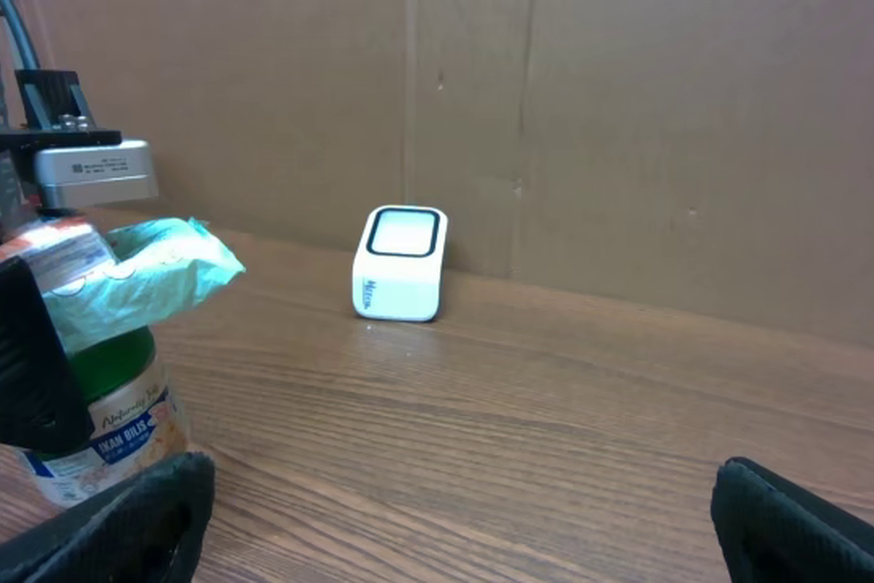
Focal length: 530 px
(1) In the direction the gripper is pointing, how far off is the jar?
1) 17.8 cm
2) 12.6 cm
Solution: 2)
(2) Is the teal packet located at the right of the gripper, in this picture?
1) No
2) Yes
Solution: 1)
